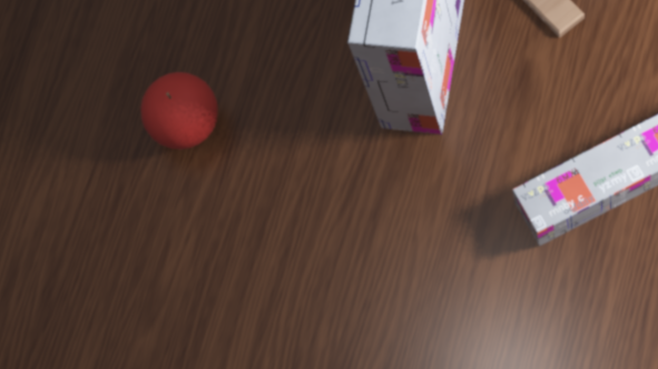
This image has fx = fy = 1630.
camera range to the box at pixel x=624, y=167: 1.4 m
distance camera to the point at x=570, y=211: 1.4 m
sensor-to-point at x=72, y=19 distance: 1.6 m
